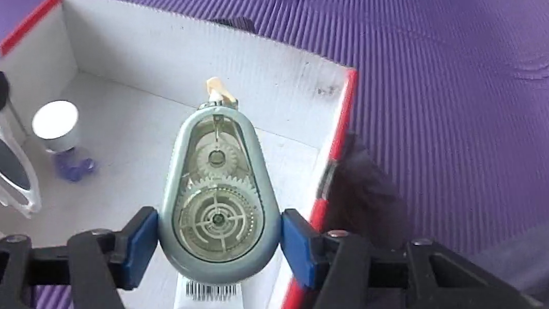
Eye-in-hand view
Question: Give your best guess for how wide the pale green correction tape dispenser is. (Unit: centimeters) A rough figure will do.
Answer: I'd estimate 4 cm.

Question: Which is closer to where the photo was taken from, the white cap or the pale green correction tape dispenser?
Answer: The pale green correction tape dispenser is closer.

